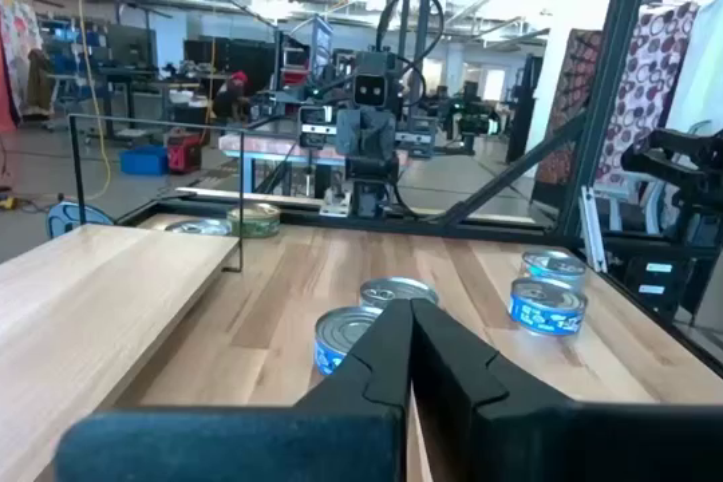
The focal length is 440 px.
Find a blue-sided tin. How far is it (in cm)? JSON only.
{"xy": [548, 305], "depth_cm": 47.6}
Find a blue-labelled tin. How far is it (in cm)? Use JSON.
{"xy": [553, 265], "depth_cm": 59.4}
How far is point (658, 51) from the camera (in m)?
2.616
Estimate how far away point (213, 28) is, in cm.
417.9
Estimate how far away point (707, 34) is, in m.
2.349
